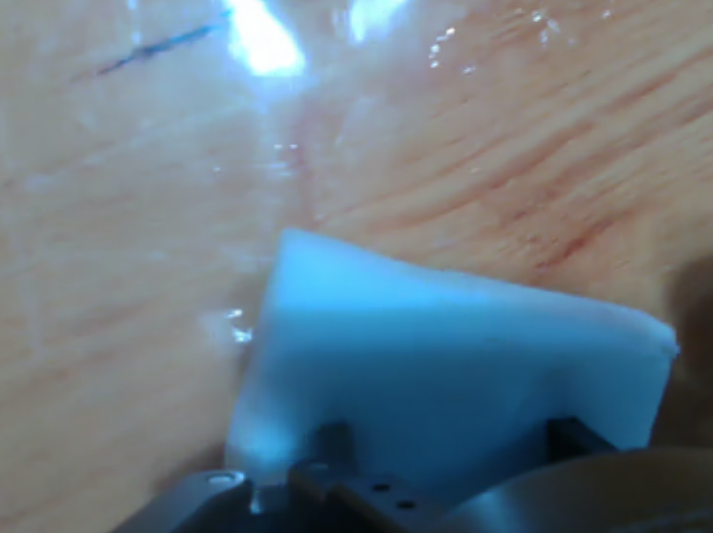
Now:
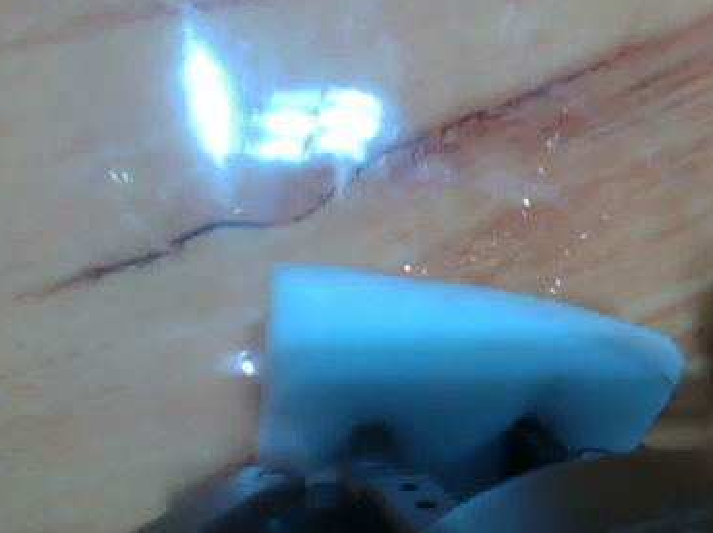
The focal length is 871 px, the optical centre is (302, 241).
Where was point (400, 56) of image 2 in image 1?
out of view
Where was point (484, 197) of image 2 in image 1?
out of view
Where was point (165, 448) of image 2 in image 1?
[230, 222]
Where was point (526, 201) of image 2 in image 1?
out of view
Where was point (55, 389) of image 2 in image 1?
[117, 170]
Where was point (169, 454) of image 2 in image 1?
[235, 227]
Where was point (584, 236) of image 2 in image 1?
out of view
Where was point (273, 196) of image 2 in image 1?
out of view
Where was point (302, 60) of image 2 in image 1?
out of view
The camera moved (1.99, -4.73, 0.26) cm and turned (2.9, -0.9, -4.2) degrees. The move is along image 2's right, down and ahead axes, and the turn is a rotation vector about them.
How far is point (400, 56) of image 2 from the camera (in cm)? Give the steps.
Match in image 1: out of view, so can't triangulate
Depth ≈ 22.1 cm
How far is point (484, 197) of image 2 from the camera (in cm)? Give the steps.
Match in image 1: out of view, so can't triangulate
Depth ≈ 22.2 cm
